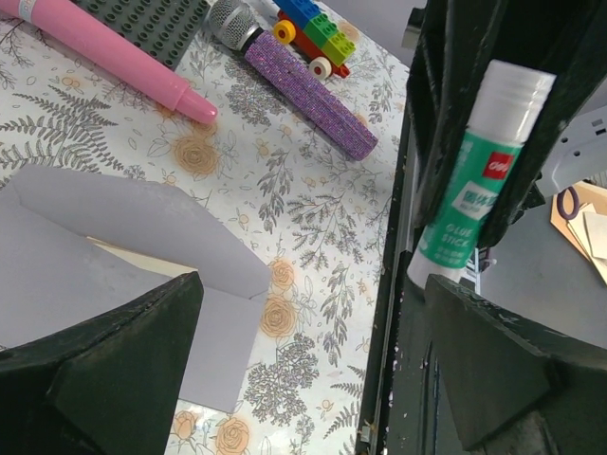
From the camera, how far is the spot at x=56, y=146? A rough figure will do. 34 cm
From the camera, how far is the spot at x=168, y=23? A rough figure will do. 44 cm
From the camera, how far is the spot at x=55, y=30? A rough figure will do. 36 cm
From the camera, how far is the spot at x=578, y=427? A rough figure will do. 6 cm
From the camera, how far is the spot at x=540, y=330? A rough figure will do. 9 cm
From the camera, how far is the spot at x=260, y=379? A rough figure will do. 34 cm
